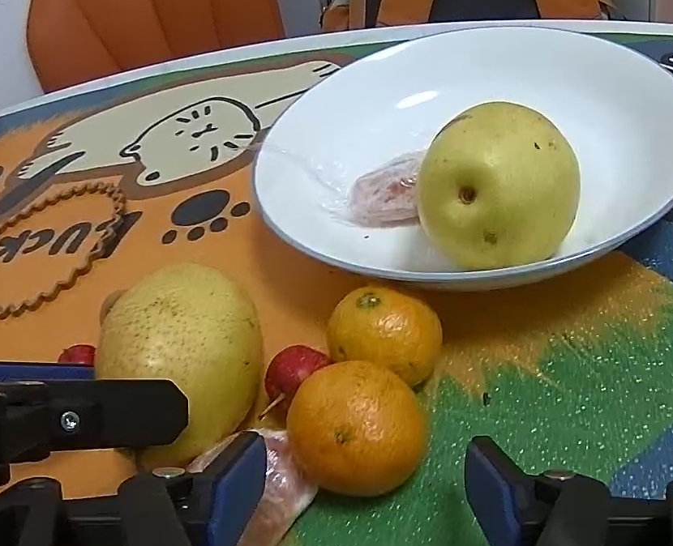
What distance is the surface at x=285, y=539 from the camera at? I need it in inches.
Approximately 7.3 inches.
Could you figure out which of the surface at x=398, y=66 and the surface at x=572, y=174 is farther away?
The surface at x=398, y=66.
What is the distance between the camera and the surface at x=559, y=308? I need it in inches.
Approximately 8.8 inches.
In this picture, how far from the camera is the surface at x=611, y=265? I need it in inches.
Approximately 9.1 inches.
